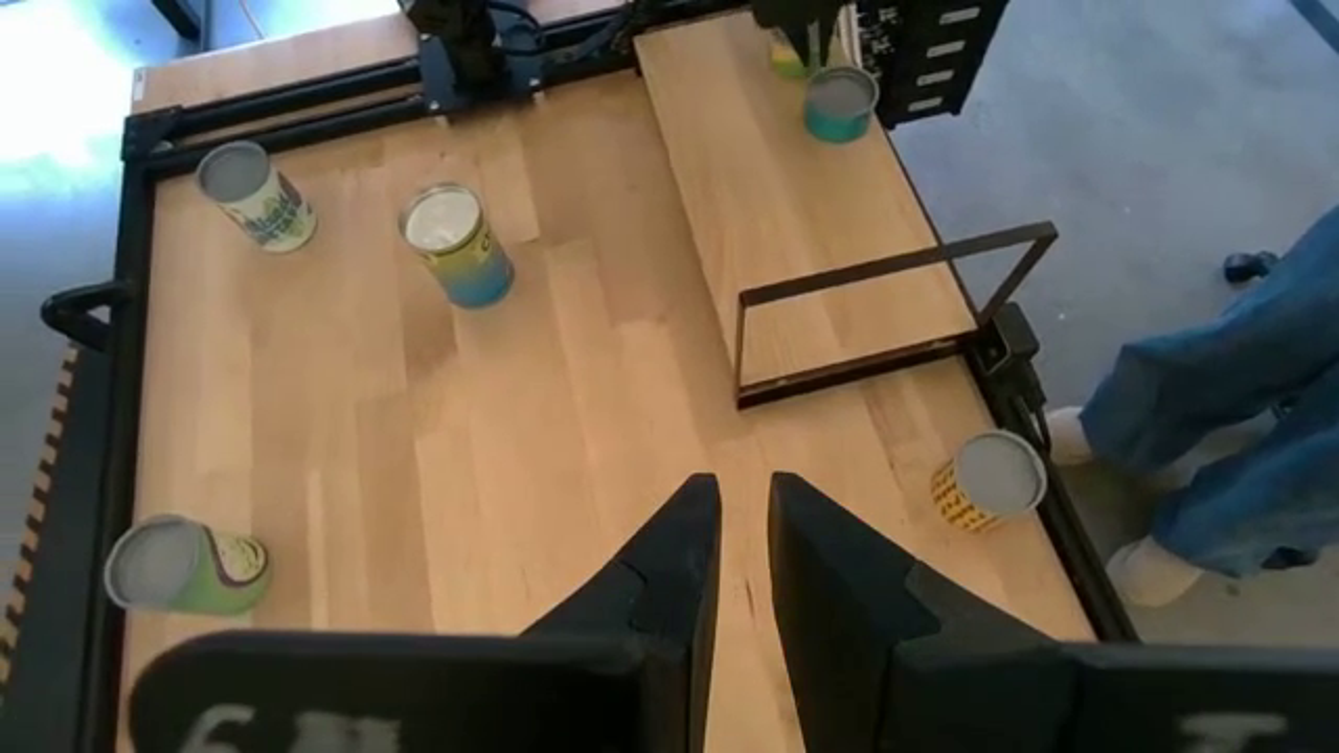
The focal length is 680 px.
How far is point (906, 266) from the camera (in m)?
0.421
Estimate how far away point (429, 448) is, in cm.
57.5
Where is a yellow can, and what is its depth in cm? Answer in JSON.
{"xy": [988, 488], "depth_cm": 48.0}
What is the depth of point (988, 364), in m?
0.553
